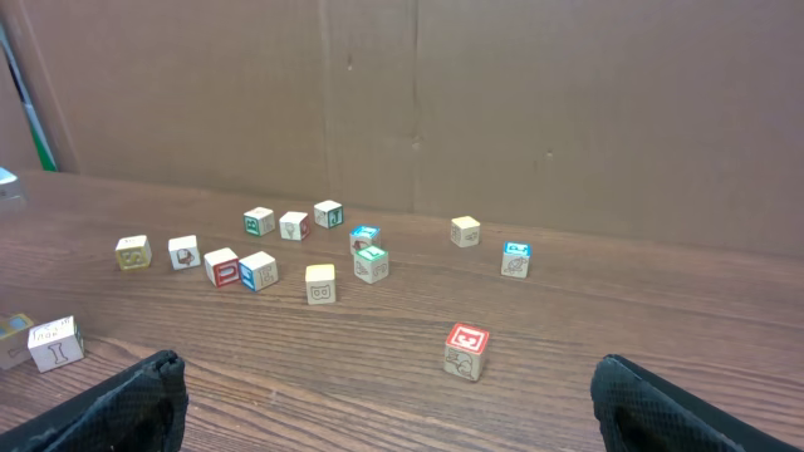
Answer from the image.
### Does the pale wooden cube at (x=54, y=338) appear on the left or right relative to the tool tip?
left

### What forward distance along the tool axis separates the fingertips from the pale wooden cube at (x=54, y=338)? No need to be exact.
Still 0.19 m.

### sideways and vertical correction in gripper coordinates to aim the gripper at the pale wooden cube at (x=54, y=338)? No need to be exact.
The gripper should go 0.29 m to the left and 0.16 m down.

